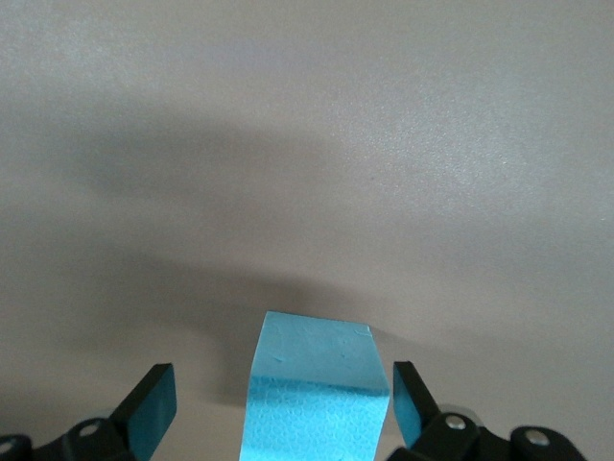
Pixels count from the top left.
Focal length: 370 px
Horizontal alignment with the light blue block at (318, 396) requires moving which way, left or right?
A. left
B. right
B

